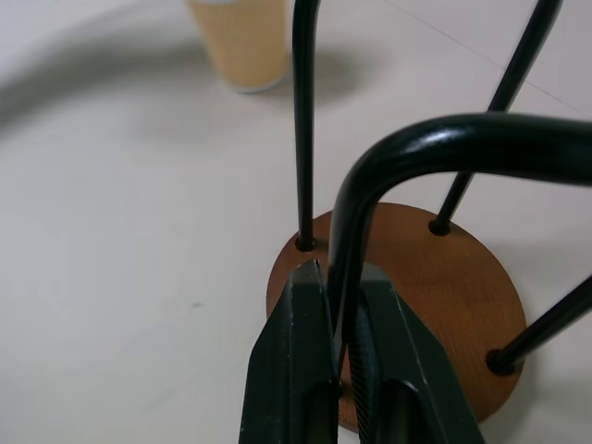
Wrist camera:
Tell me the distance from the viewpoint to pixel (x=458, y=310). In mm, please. 140
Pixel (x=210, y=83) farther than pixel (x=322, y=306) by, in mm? 206
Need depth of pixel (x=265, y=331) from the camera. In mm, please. 69
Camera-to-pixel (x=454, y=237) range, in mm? 157
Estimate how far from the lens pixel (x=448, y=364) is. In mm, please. 62
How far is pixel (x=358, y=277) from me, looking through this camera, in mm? 70
